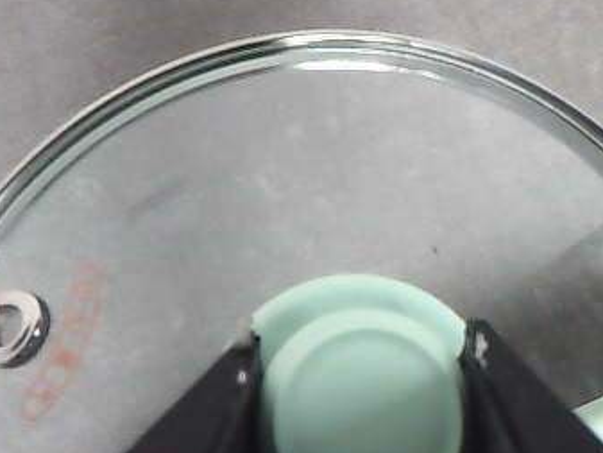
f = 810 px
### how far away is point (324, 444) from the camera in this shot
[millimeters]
The camera is 105 millimeters from point (324, 444).

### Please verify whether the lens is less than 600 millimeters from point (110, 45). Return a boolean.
True

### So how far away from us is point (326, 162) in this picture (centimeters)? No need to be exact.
The depth is 37 centimeters.

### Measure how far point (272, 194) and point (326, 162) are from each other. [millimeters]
About 29 millimeters.

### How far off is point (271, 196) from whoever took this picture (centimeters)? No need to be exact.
Approximately 37 centimeters.

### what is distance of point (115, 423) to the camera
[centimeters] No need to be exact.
Its depth is about 34 centimeters.

